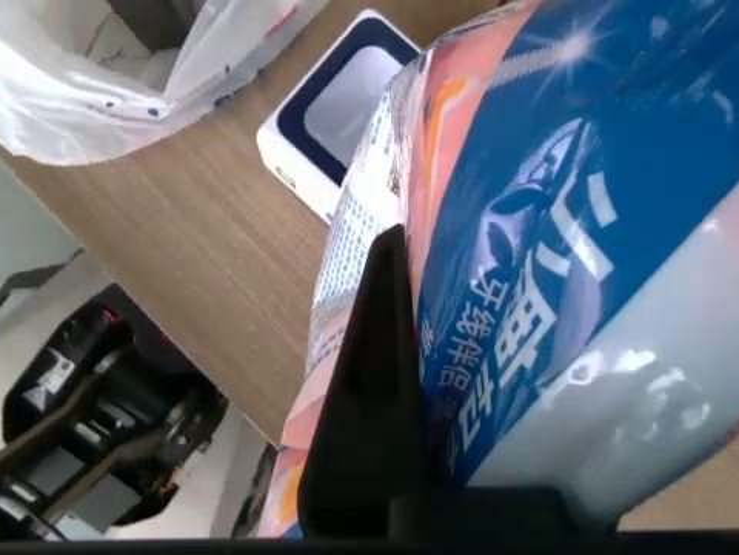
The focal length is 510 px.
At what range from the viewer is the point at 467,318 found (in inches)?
2.83

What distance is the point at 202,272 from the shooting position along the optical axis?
0.350 meters

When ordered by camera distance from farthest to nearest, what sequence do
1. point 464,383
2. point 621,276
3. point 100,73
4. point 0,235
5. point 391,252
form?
point 0,235 → point 100,73 → point 391,252 → point 464,383 → point 621,276

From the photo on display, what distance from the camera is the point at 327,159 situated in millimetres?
300

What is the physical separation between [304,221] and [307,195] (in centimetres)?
3.2

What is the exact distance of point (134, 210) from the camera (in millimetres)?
351

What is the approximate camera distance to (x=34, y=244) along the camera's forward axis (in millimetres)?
1061

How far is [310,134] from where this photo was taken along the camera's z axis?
0.301 m

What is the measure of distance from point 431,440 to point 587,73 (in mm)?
55

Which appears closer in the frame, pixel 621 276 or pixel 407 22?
pixel 621 276

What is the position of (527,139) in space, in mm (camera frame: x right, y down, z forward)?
(20, -18, 64)

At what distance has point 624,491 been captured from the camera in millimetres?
60

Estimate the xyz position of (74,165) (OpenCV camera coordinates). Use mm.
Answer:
(-205, -78, 353)

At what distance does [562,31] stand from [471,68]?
0.016 metres

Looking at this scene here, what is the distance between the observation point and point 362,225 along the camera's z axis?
5.57 inches

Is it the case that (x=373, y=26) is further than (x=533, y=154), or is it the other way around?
(x=373, y=26)

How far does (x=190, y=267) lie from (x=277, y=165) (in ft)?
0.313

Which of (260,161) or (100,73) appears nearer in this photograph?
(100,73)

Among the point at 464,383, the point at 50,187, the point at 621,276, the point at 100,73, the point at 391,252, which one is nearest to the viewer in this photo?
the point at 621,276

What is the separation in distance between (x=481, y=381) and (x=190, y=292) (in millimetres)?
311

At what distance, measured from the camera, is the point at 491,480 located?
0.066 m

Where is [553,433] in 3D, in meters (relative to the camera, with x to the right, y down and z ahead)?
(0.022, 0.019, 0.060)

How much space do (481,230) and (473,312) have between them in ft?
0.038
